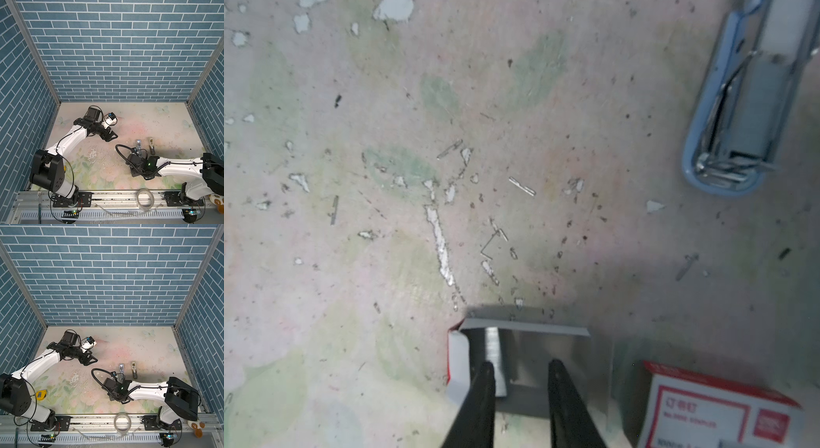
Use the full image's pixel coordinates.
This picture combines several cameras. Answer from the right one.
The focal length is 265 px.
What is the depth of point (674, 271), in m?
0.10
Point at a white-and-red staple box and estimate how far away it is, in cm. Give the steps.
Position in the image: (717, 409)
Endpoints: (646, 404), (804, 416)
Size in pixels = sqrt((804 - 646)^2 + (416 - 404)^2) = 158 px
Real size: about 5.2 cm
Depth = focal length * real size / size in pixels = 265 * 5.2 / 158 = 8.7 cm
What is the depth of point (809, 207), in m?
0.10
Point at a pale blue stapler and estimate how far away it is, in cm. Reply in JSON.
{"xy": [746, 99], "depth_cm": 8.4}
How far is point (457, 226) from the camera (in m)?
0.11
